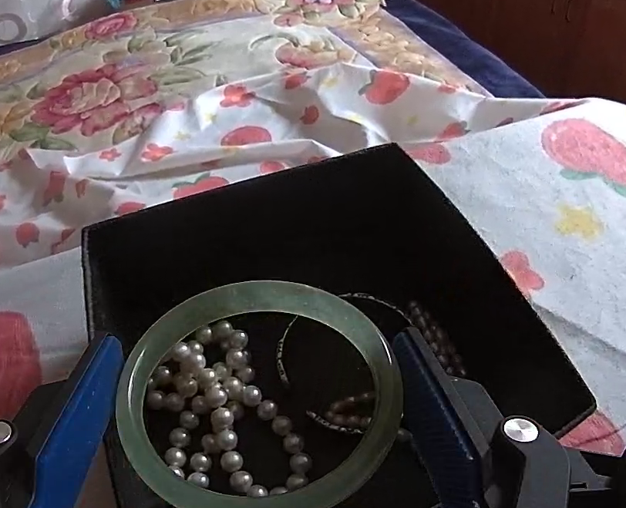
Operator: Given pixel 49,263 and pixel 421,423, return the one closer to the camera.
Robot: pixel 421,423
Operator: For this photo, is pixel 286,295 or pixel 224,358 closer to the camera?
Robot: pixel 286,295
Operator: Guess how far pixel 5,316 is from the lens. In cm, please.
Robot: approx. 19.6 cm
